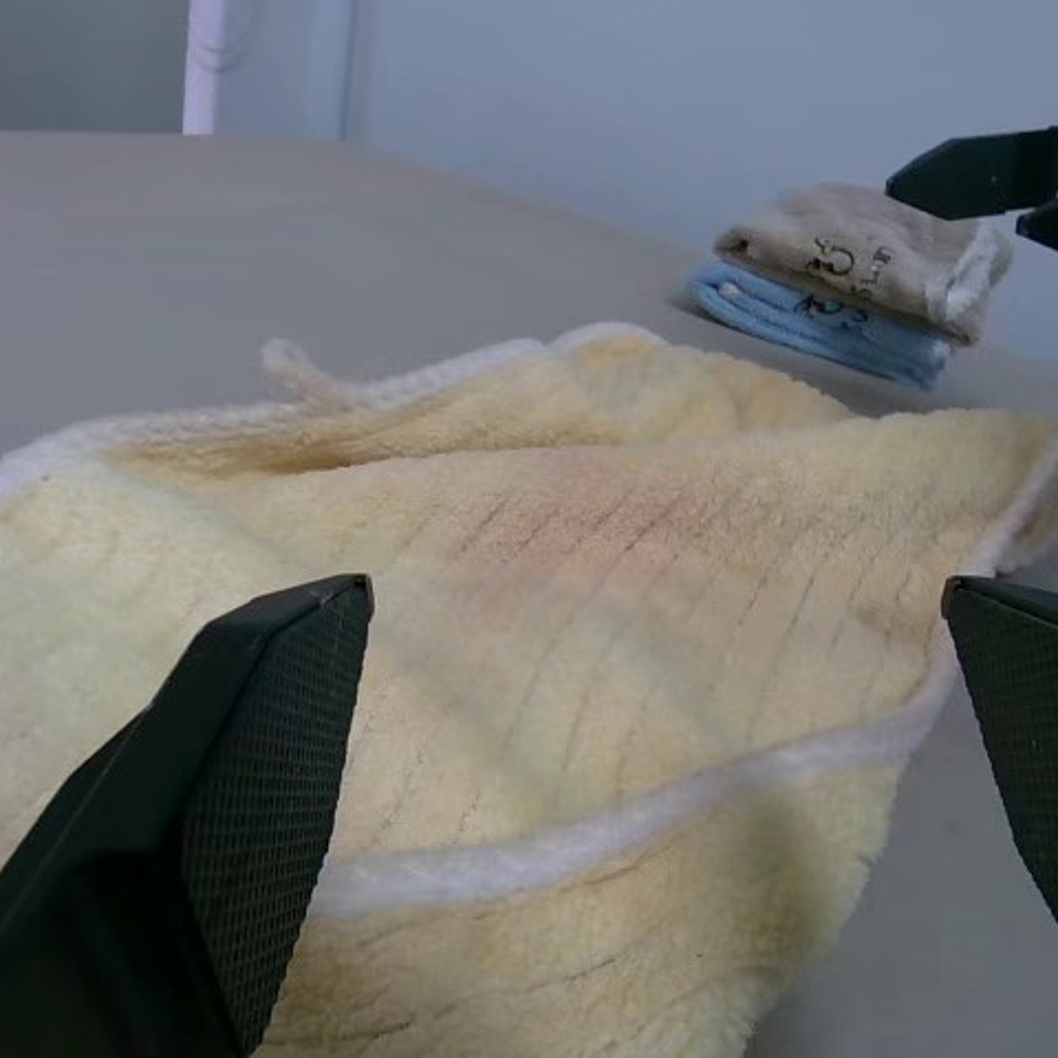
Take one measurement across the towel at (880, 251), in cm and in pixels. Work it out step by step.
Real size ≈ 13.1 cm
Opposite edges: (764, 212), (989, 288)
Apparent size = √((989 − 764)² + (288 − 212)²) = 237 px
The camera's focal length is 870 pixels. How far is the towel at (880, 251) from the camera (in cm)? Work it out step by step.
Depth = focal length × real size ÷ apparent size = 870 × 13.1 ÷ 237 = 48.1 cm
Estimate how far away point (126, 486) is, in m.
0.198
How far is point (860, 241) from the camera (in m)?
0.471
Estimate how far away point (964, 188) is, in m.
0.297
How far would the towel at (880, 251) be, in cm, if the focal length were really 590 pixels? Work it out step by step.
Depth = focal length × real size ÷ apparent size = 590 × 13.1 ÷ 237 = 32.6 cm
